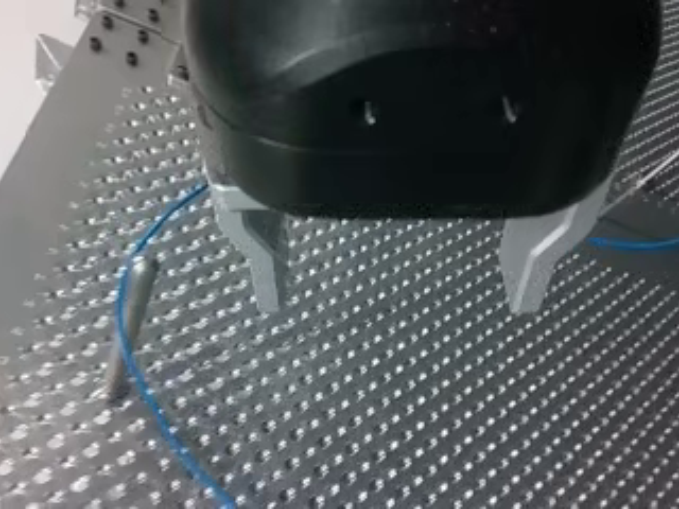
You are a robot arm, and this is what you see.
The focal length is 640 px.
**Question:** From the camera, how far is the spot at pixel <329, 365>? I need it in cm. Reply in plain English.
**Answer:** About 46.4 cm.

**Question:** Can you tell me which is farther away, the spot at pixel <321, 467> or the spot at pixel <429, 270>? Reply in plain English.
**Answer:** My answer is the spot at pixel <429, 270>.

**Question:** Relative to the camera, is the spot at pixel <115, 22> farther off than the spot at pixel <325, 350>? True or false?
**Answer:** true

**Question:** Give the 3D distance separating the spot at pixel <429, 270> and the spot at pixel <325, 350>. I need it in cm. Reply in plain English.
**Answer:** It's about 13.2 cm.

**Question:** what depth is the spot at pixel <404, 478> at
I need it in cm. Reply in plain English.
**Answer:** That's 44.1 cm.

